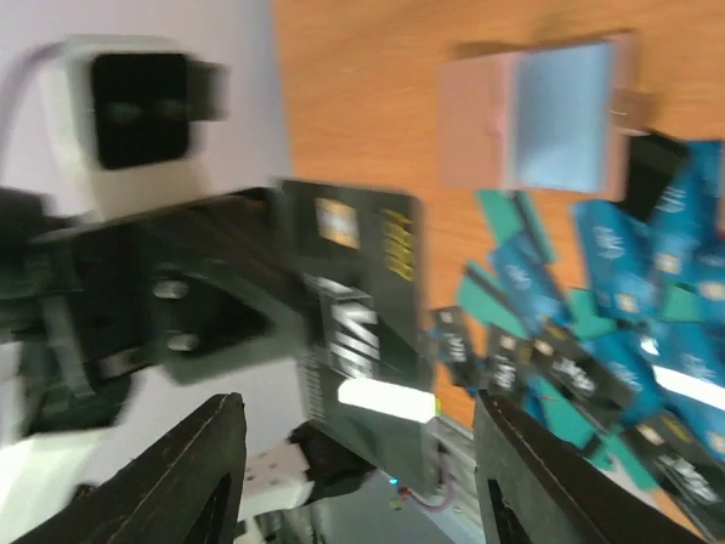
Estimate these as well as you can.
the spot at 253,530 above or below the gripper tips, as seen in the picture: below
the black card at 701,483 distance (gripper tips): 326 mm
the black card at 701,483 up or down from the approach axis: down
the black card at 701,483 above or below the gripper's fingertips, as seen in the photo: below
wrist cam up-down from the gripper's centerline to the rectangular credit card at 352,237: up 21 mm
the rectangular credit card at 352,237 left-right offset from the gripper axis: left 2 mm
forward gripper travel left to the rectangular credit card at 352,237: 42 mm
